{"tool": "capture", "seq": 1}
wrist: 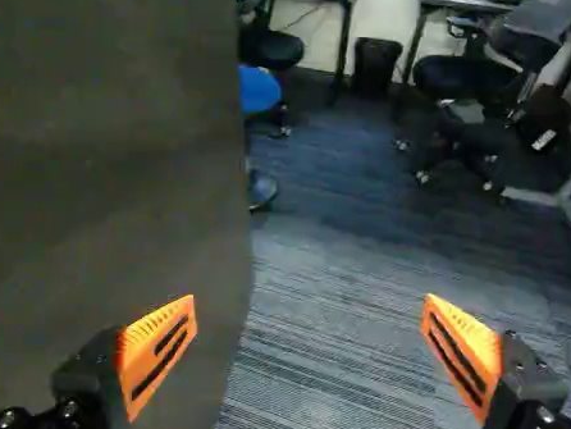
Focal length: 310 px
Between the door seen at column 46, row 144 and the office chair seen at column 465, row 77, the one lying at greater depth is the office chair.
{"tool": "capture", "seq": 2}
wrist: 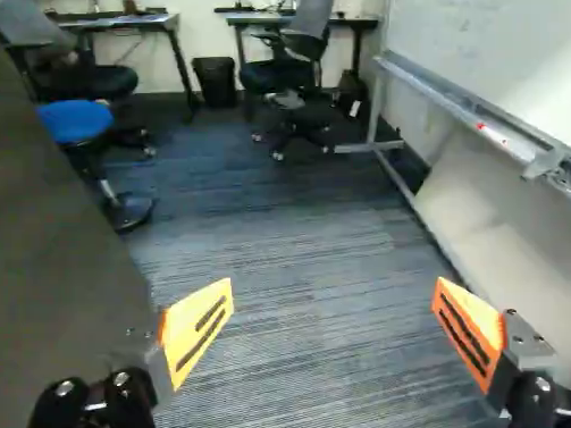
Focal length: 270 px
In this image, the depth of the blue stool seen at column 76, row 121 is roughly 123 centimetres.
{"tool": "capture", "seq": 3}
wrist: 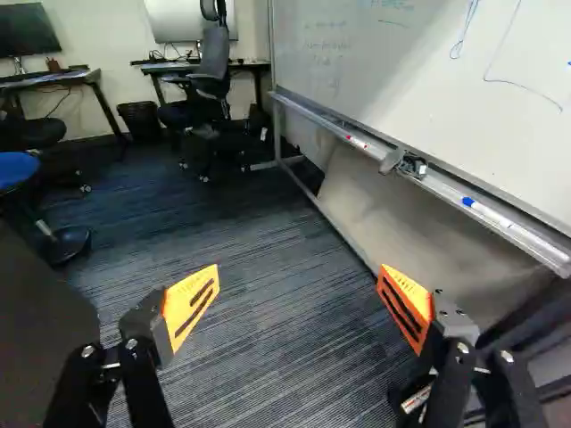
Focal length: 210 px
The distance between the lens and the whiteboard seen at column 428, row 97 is 60 centimetres.
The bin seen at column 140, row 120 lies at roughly 230 centimetres from the camera.
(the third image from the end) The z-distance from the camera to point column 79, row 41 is 25 centimetres.
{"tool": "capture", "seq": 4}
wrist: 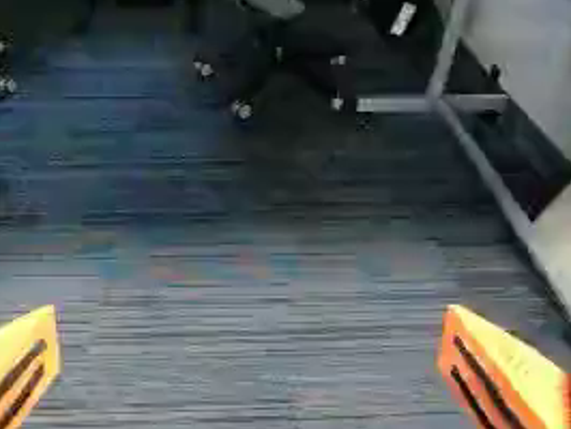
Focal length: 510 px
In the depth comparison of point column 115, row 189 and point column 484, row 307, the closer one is point column 484, row 307.
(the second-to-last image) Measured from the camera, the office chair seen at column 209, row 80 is 153 centimetres away.
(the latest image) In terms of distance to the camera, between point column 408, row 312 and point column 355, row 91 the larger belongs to point column 355, row 91.
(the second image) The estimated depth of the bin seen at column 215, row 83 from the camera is 272 centimetres.
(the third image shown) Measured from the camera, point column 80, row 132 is 232 centimetres away.
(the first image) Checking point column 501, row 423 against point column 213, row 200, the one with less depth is point column 501, row 423.
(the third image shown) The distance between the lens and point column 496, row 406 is 9 centimetres.
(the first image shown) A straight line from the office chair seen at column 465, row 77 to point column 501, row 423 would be 177 centimetres long.
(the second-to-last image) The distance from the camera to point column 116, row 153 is 229 centimetres.
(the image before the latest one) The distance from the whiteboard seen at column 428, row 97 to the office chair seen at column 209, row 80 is 152 centimetres.
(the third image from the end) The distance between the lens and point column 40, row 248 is 65 centimetres.
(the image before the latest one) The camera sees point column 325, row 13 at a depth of 89 centimetres.
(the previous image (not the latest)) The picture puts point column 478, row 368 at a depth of 10 centimetres.
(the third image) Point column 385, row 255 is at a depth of 110 centimetres.
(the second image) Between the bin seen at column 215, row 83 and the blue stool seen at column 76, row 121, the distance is 173 centimetres.
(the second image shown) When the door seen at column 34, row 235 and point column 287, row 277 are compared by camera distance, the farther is point column 287, row 277.
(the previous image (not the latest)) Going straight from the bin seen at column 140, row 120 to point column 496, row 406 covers 307 centimetres.
